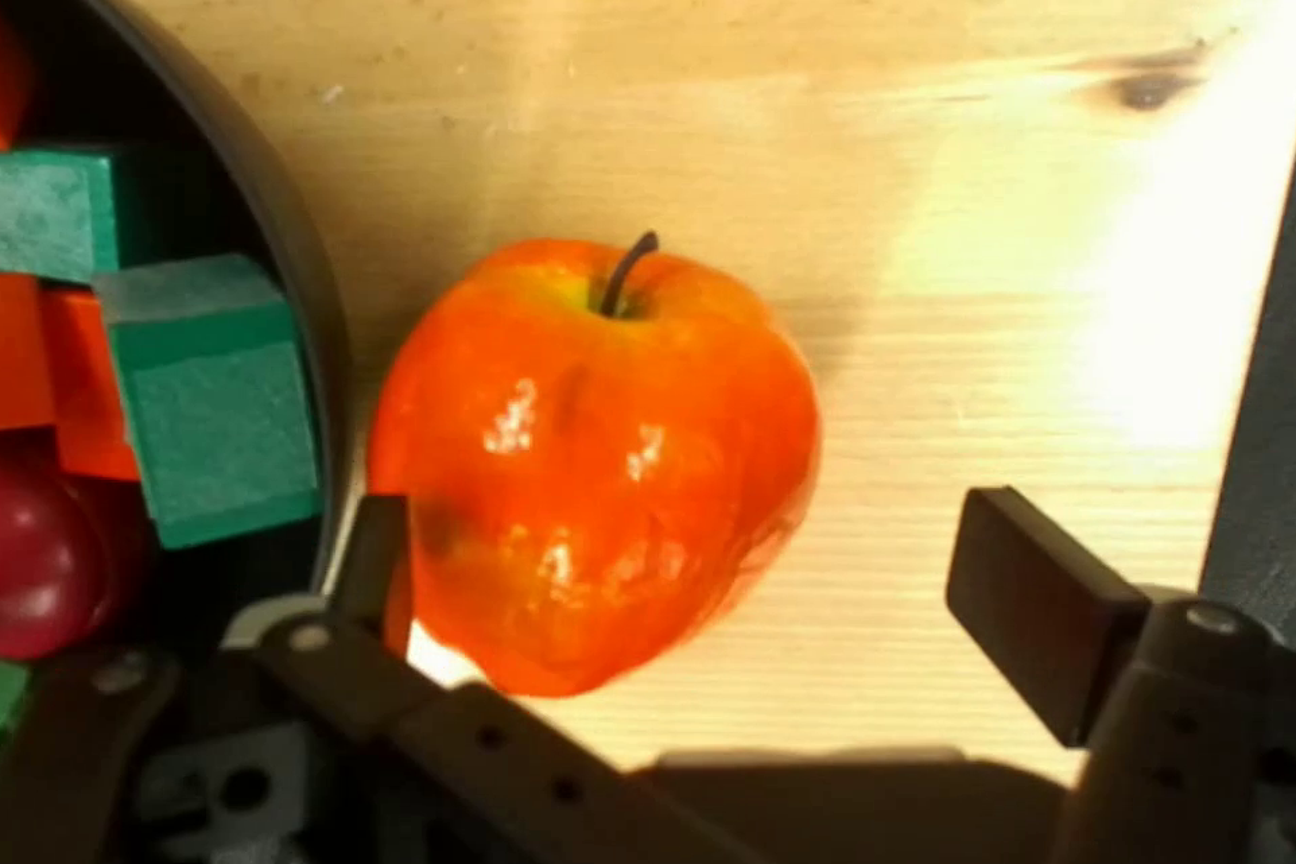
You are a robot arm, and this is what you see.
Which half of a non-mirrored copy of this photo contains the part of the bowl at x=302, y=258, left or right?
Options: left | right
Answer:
left
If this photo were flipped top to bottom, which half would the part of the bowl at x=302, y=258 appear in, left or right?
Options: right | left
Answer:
left
